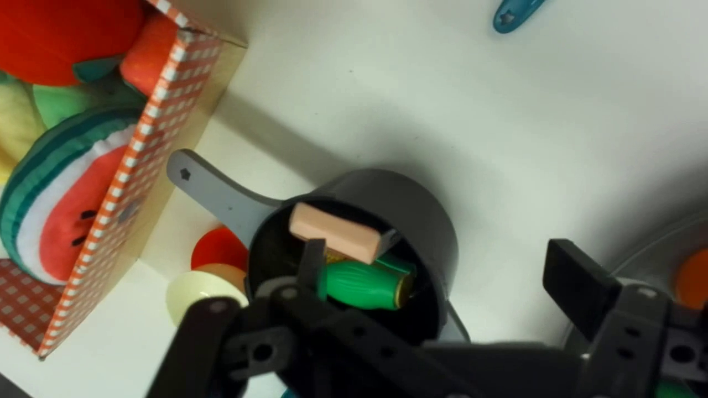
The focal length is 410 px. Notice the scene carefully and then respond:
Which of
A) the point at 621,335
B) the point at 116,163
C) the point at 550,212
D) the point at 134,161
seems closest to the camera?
the point at 621,335

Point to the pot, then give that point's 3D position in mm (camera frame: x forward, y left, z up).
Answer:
[417, 212], at (228, -35, -7)

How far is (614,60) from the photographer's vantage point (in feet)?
0.727

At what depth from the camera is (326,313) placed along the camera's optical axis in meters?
0.102

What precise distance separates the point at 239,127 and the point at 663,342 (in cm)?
27.0

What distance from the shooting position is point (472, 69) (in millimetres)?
242

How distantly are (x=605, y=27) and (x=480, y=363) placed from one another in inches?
8.27

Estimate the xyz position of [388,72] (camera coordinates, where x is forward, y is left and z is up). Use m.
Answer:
(0.255, -0.020, 0.080)

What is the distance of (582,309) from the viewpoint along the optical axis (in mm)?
133

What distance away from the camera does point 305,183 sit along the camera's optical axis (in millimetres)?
298

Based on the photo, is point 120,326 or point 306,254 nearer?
point 306,254

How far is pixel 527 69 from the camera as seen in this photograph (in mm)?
234

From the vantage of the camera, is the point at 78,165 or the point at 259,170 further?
the point at 259,170

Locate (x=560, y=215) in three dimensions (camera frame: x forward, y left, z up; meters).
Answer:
(0.257, -0.130, -0.010)

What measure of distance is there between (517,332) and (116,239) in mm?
279

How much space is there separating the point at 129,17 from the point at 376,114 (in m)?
0.145

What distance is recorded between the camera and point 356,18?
0.249 meters

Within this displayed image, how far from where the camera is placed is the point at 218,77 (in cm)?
25.0
